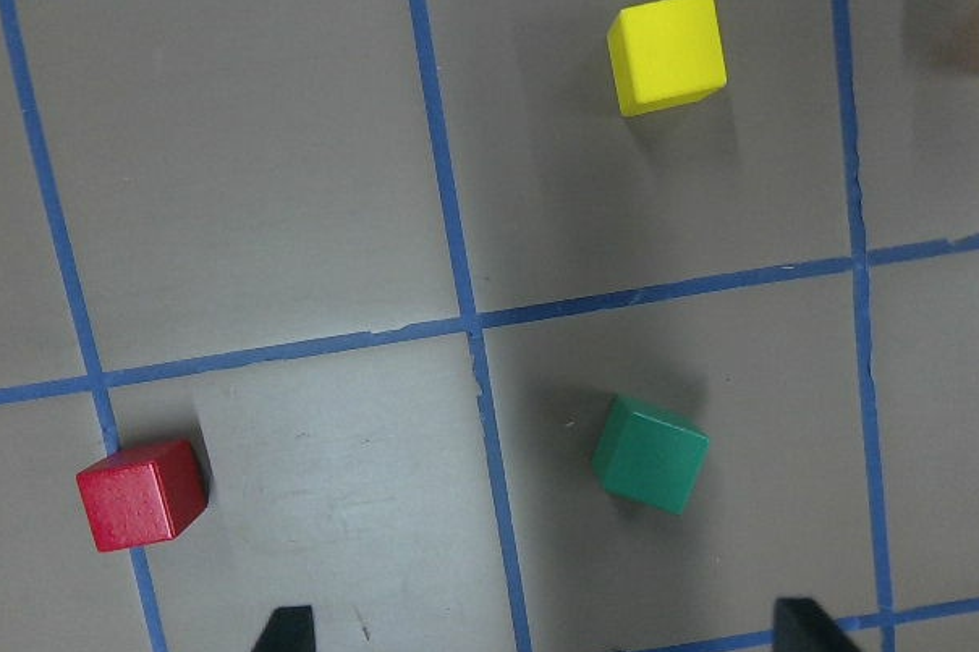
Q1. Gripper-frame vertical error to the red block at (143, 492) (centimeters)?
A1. down 5.6

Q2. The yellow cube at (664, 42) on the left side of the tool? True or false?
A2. false

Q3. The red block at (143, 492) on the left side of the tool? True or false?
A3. true

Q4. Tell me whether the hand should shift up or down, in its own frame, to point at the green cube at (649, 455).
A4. down

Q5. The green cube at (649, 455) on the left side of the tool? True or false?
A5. false

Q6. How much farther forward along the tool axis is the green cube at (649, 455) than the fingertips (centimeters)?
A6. 26.2

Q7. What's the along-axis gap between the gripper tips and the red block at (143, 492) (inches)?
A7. 10.5

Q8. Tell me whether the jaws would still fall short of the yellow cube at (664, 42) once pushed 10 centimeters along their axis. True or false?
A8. true

